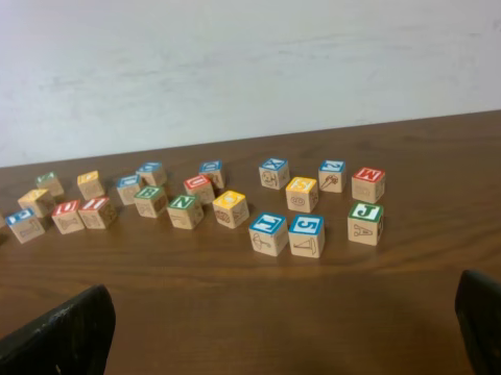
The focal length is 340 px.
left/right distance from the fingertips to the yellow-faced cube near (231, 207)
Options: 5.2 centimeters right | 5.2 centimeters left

5.2 centimeters left

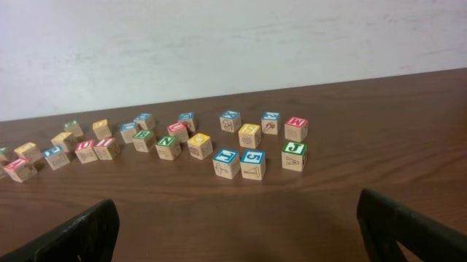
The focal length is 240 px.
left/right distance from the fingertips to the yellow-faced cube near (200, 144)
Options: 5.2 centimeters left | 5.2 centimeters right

5.2 centimeters left

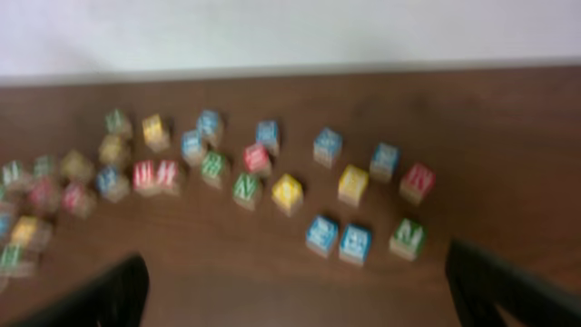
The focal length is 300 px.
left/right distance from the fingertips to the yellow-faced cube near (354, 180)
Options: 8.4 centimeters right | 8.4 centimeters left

8.4 centimeters right

